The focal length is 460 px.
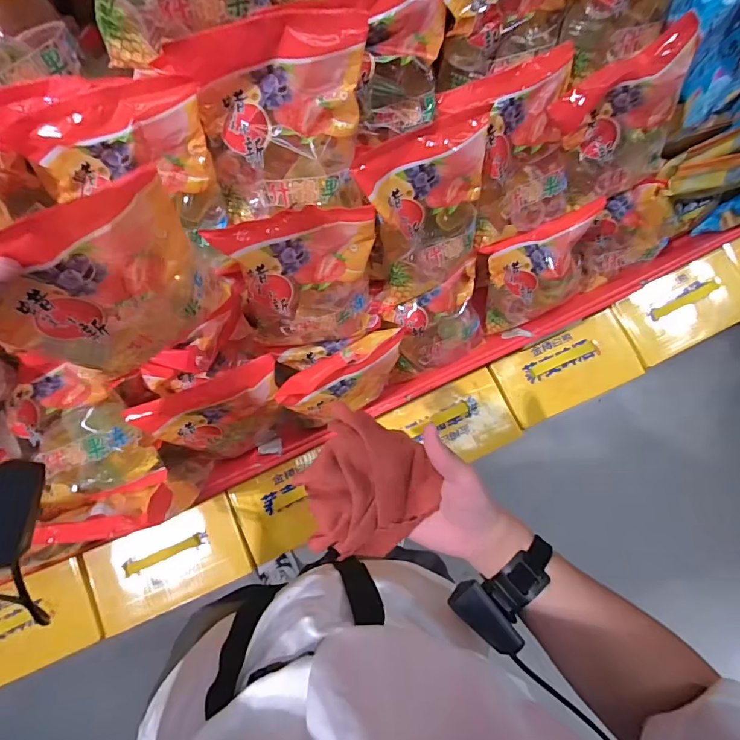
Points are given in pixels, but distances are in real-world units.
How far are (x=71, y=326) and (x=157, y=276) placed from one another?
0.077 metres

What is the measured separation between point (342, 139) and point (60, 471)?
1.569ft

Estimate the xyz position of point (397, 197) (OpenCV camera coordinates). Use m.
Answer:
(0.030, -0.191, 0.506)

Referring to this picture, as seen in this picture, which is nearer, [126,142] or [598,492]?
[126,142]

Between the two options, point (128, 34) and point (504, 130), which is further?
point (504, 130)

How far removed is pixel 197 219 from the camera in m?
0.467

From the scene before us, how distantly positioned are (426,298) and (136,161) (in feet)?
1.150

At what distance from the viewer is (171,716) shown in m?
0.452

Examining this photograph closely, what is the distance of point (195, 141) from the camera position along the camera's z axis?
0.418 metres

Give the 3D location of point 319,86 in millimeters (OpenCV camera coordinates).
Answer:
(-47, -262, 424)

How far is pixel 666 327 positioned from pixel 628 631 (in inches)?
24.25

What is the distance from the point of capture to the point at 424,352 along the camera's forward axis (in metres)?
0.637

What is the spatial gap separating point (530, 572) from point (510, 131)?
0.477 metres

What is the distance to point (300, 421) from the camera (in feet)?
2.098

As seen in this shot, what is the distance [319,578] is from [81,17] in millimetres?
623

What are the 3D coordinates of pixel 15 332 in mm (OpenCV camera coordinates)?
(-264, -28, 341)

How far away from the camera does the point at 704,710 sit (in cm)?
30.2

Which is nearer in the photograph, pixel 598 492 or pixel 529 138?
pixel 529 138

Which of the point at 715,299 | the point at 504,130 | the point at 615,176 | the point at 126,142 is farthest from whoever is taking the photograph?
the point at 715,299

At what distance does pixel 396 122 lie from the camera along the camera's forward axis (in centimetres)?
51.5

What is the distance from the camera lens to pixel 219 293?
47.7 centimetres

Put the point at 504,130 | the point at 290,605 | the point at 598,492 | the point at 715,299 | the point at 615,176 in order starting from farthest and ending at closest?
the point at 598,492 → the point at 715,299 → the point at 615,176 → the point at 504,130 → the point at 290,605

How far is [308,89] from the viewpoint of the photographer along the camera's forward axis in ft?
1.389
